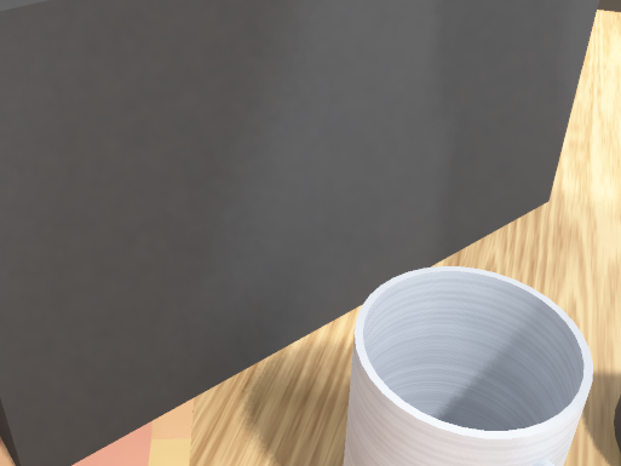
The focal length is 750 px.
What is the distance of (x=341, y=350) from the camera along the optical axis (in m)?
0.421

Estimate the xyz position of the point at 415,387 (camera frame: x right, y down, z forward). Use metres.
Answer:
(0.047, 0.069, 0.347)

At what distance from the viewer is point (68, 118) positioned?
0.857ft

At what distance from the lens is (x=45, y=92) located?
9.86 inches

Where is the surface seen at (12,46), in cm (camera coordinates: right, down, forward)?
(-9.6, -6.0, 23.5)

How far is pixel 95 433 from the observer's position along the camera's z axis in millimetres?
355

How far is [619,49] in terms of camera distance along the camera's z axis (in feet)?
2.474

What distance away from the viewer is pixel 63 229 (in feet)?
0.933

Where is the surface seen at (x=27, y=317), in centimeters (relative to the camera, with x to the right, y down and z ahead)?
(-11.2, 3.3, 29.5)

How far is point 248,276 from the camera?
369 millimetres

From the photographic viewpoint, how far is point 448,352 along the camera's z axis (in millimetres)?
334

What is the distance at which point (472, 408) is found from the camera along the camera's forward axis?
1.148 ft
